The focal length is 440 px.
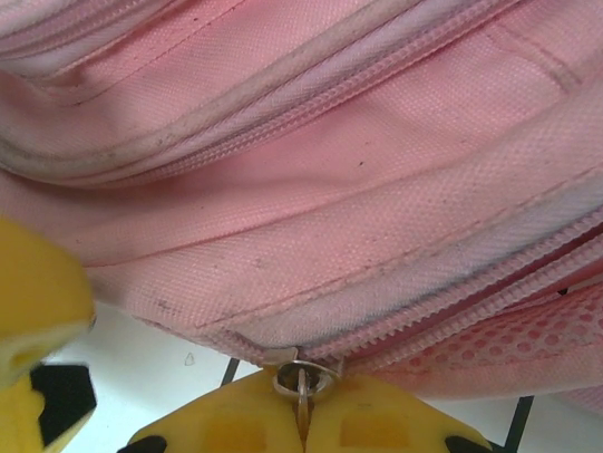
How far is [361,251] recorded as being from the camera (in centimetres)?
7.8

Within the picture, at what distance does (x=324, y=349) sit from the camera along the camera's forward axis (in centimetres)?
8.3

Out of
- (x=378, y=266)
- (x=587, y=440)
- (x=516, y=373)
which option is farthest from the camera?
(x=587, y=440)

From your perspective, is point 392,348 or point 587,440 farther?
point 587,440

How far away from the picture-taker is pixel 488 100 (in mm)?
88

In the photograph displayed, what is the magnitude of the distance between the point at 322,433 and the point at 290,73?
0.07 metres

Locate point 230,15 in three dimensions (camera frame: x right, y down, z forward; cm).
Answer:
(-1.6, -4.8, 9.9)

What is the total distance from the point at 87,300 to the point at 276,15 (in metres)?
0.07

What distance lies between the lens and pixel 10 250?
6.5 cm

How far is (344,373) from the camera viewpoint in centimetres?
8.8

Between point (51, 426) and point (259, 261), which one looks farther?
point (51, 426)

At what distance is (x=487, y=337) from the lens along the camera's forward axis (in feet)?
0.35

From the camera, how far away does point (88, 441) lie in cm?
18.0

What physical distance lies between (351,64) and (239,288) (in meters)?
0.05

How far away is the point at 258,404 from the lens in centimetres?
7.3

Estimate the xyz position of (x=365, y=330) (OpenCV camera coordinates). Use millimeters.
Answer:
(12, 19, 82)

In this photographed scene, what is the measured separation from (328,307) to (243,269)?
17mm

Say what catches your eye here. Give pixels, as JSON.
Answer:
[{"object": "pink zipper", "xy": [462, 307]}]
